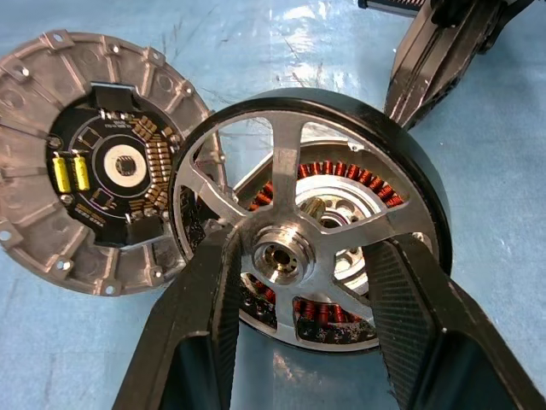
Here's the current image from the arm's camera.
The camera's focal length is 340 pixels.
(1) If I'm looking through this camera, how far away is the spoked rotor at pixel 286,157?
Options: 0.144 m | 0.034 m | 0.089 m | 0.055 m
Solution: 0.089 m
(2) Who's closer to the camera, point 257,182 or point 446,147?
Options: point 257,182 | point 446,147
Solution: point 257,182
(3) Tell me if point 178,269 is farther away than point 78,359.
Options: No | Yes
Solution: No
